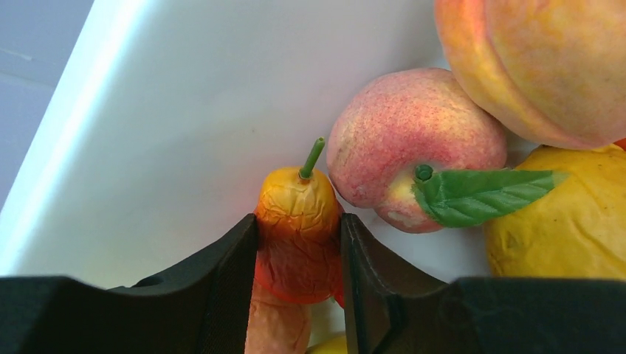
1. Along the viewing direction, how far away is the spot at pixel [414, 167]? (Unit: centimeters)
approximately 11.8 centimeters
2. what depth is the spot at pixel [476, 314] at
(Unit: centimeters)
approximately 3.1 centimeters
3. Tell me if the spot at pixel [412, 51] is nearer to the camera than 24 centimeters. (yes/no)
yes
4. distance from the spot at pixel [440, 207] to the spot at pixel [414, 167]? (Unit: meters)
approximately 0.018 meters
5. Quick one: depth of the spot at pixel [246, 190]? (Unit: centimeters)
approximately 15.4 centimeters
